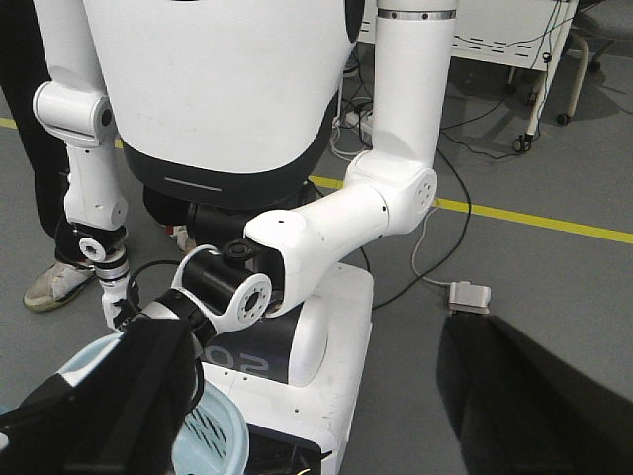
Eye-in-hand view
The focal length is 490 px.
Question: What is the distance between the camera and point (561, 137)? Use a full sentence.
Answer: The z-distance from the camera to point (561, 137) is 2.39 m.

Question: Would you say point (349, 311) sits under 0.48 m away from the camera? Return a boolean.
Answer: false

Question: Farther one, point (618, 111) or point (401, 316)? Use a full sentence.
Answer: Measured from the camera, the farther of point (618, 111) and point (401, 316) is point (618, 111).

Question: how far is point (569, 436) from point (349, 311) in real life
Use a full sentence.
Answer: The estimated distance from point (569, 436) to point (349, 311) is 1.07 m.

